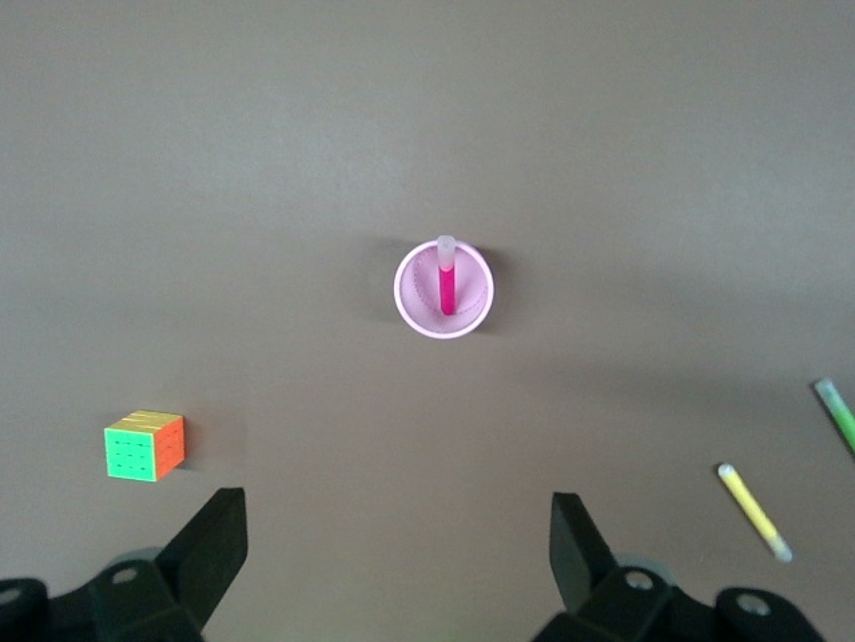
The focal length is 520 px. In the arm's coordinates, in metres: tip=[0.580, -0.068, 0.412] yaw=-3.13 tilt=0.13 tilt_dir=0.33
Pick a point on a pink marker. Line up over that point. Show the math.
Pink marker: pixel (446, 246)
Where the gripper would land: (470, 334)
Offset right in the picture ≈ -0.013 m
Offset up in the picture ≈ 0.093 m
Picture right, in the arm's axes = (cos(yaw), sin(yaw)) = (cos(-3.13), sin(-3.13)) = (-1.000, -0.012)
Picture up, in the arm's axes = (-sin(yaw), cos(yaw)) = (0.012, -1.000)
Move = offset right × picture right + offset up × picture up = -0.013 × (-1.000, -0.012) + 0.093 × (0.012, -1.000) = (0.014, -0.093) m
New position = tip + move = (0.580, -0.068) + (0.014, -0.093) = (0.594, -0.161) m
Length of the move = √(0.014² + (-0.093)²) = 0.094 m
Lined up before the move (within 0.02 m)? 0.094 ≥ 0.02, so no
